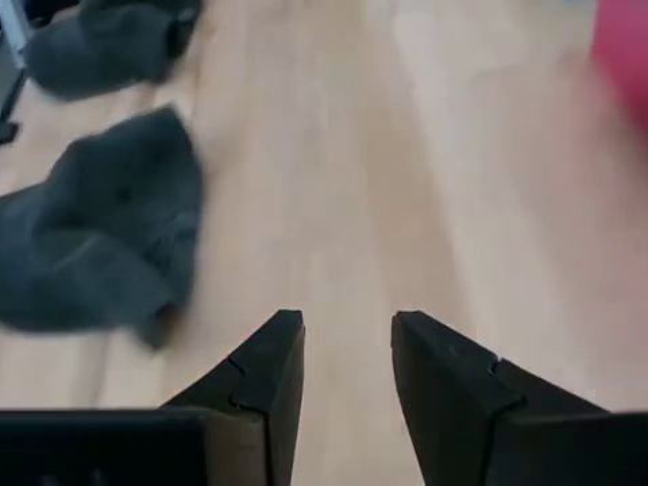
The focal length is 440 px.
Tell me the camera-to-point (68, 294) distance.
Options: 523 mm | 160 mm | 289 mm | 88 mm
289 mm

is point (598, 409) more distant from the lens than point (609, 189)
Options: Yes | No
No

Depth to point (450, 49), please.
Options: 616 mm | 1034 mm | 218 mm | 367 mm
367 mm

